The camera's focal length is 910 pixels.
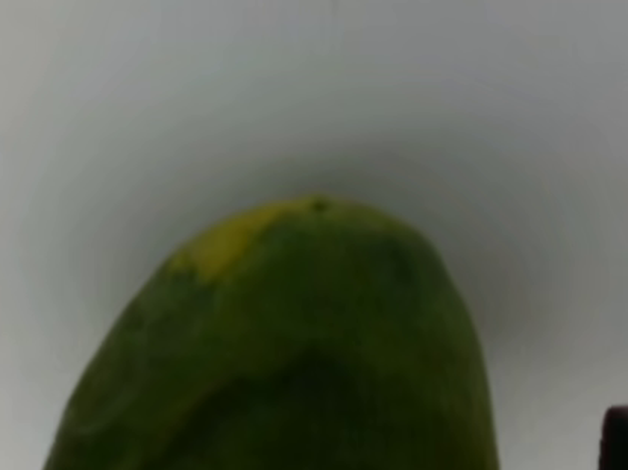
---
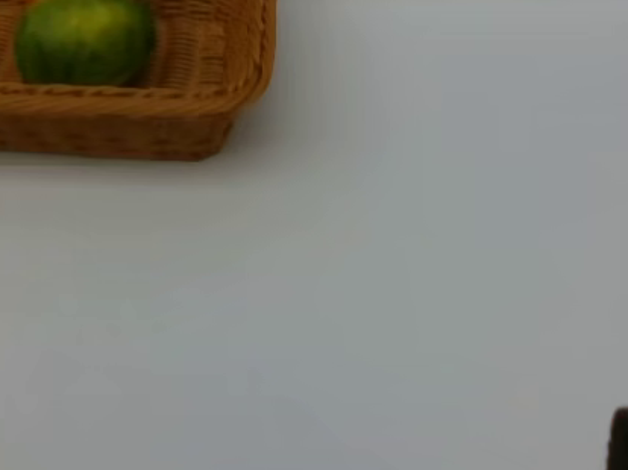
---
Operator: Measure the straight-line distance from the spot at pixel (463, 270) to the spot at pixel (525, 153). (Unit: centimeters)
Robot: 10.2 cm
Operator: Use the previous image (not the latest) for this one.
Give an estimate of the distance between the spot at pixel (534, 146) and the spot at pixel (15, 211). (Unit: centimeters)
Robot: 8.8 cm
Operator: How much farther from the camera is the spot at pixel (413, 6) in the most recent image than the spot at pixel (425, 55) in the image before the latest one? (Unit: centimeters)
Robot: 49.7 cm
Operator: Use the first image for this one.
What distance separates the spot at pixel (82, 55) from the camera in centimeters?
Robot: 14.9 cm
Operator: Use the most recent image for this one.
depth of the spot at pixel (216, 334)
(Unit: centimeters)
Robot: 45.5 cm
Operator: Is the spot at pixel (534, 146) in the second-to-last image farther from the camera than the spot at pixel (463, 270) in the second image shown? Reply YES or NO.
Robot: NO
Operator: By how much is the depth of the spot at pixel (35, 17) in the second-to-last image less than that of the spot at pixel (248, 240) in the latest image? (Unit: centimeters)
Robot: 35.0 cm
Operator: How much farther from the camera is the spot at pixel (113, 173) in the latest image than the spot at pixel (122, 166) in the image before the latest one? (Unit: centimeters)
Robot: 37.3 cm
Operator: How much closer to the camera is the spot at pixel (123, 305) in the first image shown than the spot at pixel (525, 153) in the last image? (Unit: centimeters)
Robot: 39.2 cm
